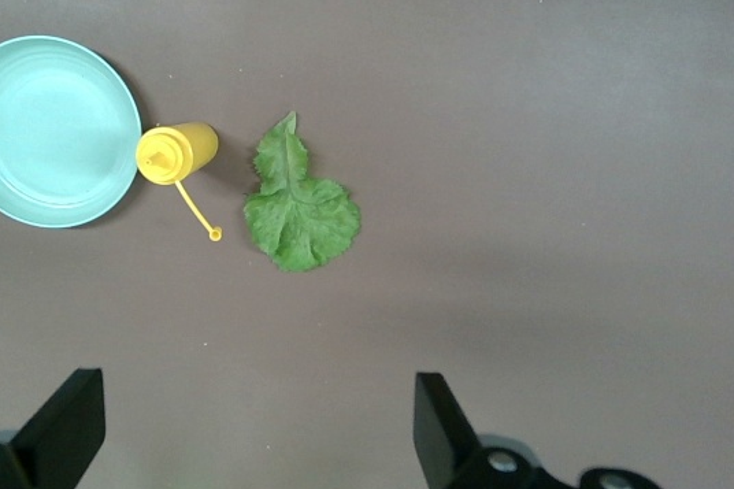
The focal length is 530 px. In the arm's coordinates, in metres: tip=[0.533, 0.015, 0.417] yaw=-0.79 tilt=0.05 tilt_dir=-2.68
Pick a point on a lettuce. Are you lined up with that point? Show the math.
Lettuce: pixel (296, 204)
Where the gripper would land: (290, 187)
Offset right in the image ≈ 0.006 m
Offset up in the image ≈ -0.018 m
Image right, in the arm's axes = (cos(yaw), sin(yaw)) = (cos(-0.79), sin(-0.79)) = (0.704, -0.710)
Image up, in the arm's axes = (-sin(yaw), cos(yaw)) = (0.710, 0.704)
Move = offset right × image right + offset up × image up = 0.006 × (0.704, -0.710) + (-0.018) × (0.710, 0.704) = (-0.009, -0.017) m
Goal = tip + move = (0.533, 0.015) + (-0.009, -0.017) = (0.524, -0.002) m
Distance to move = √((-0.009)² + (-0.017)²) = 0.019 m
Lined up (within 0.02 m)? 0.019 < 0.02, so yes
